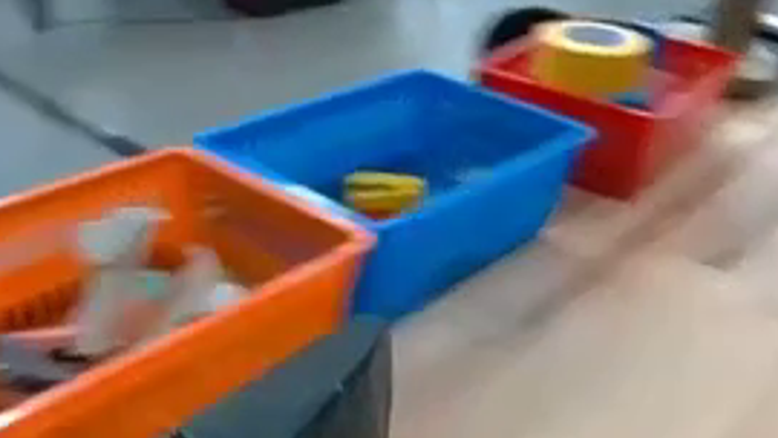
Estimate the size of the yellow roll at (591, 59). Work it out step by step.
Real size ≈ 6.6 cm
Edges: (531, 59), (649, 59)
Size in the image = 649 − 531 = 118 px
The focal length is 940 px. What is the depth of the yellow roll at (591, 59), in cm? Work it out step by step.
Depth = focal length × real size ÷ size in the image = 940 × 6.6 ÷ 118 = 52.6 cm
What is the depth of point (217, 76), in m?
3.017
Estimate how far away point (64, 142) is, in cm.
246.9
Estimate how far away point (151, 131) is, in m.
2.584
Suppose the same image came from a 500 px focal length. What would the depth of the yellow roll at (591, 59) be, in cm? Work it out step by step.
Depth = focal length × real size ÷ size in the image = 500 × 6.6 ÷ 118 = 28.0 cm
